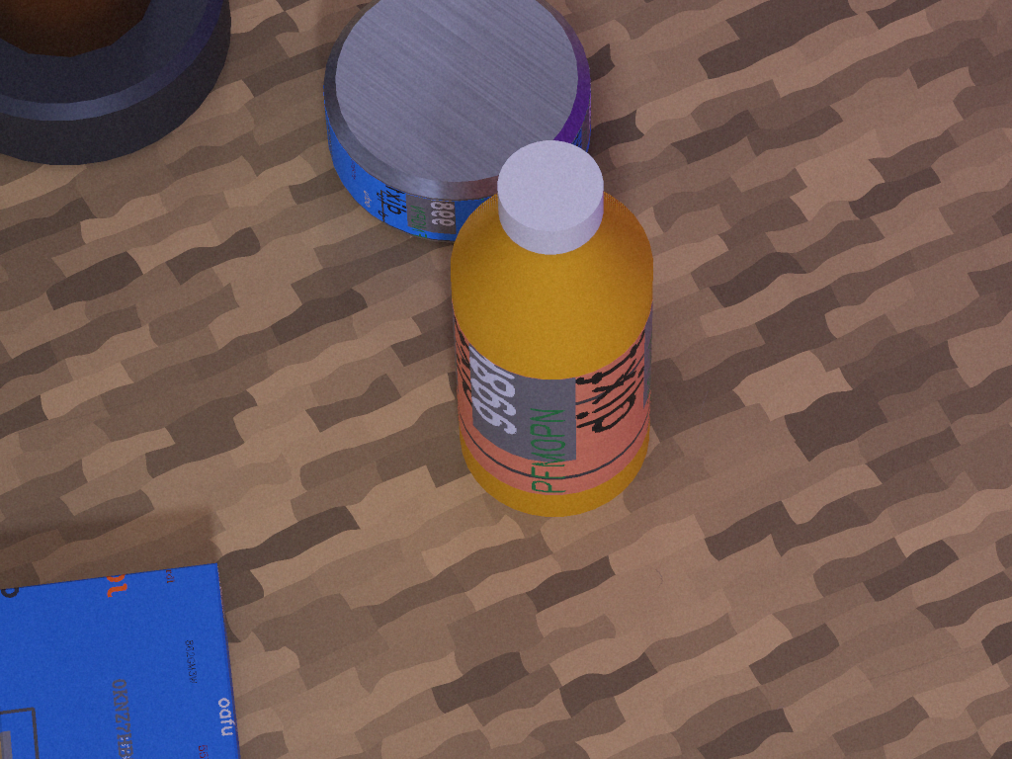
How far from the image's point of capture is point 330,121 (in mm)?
1416

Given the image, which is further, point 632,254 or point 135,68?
point 135,68

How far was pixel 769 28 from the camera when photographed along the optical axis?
1.467 meters

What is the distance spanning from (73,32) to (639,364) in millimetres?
223

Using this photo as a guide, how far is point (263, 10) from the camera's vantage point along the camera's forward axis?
4.836 ft

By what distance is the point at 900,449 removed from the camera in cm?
139.2

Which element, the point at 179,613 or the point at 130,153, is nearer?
the point at 179,613

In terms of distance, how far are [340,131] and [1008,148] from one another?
21.7cm

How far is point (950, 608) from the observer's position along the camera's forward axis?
4.480 ft

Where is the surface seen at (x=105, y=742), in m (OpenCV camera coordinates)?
(-0.118, 0.107, 1.317)

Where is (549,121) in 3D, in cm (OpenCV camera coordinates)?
(1.4, -8.1, 141.0)

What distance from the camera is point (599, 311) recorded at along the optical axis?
128.8cm

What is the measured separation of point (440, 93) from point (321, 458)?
0.123 m

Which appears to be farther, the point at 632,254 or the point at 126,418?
the point at 126,418

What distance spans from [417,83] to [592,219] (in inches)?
6.67

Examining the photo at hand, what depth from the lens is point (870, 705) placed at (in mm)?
1351

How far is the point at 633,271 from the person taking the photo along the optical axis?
4.247 feet
